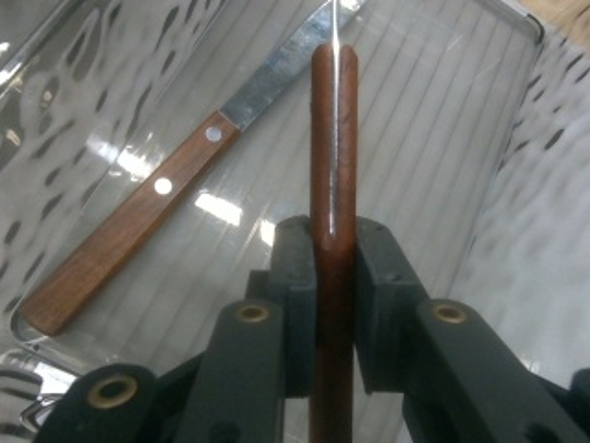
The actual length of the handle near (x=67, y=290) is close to 10.0 centimetres.
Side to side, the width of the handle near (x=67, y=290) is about 1.5 centimetres.
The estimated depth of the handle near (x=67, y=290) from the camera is 13.3 centimetres.
